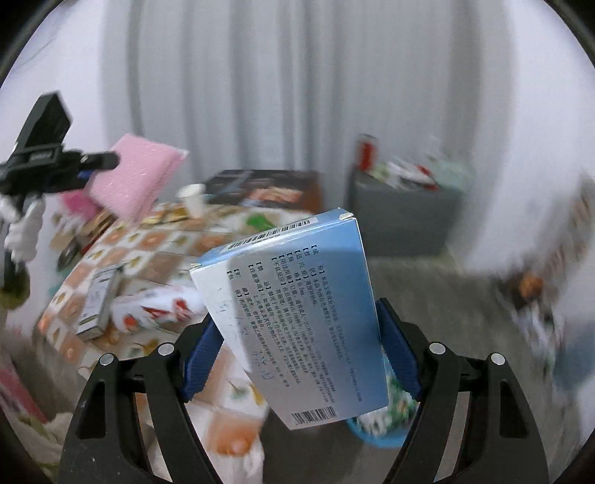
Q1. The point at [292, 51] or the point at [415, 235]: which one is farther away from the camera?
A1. point at [415, 235]

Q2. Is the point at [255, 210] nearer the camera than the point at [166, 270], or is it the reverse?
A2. point at [166, 270]

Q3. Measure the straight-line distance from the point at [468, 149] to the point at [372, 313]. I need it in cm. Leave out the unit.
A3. 133.2

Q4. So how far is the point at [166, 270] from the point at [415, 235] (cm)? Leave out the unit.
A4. 106.6

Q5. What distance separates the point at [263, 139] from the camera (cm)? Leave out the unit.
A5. 101.9

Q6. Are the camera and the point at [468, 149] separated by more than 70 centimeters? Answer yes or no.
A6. Yes

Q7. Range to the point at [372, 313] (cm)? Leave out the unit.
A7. 9.6

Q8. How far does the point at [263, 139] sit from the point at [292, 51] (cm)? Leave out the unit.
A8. 46.4

